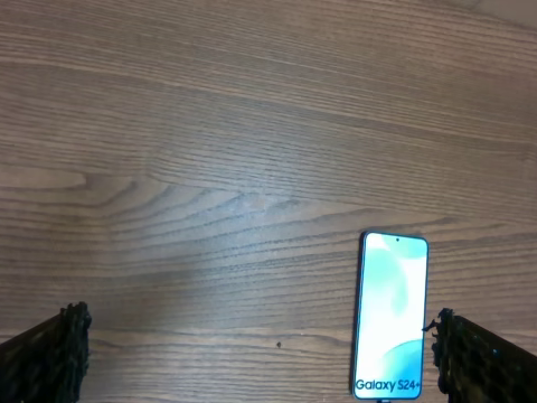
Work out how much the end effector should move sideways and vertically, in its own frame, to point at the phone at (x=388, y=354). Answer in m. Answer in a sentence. The in-plane displacement from the gripper axis to the phone at (x=388, y=354) amounts to 0.118m right and 0.212m down.
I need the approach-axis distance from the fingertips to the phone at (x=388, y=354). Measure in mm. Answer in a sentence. Depth-wise, along the approach, the phone at (x=388, y=354) lies in front of the fingers by 178mm.
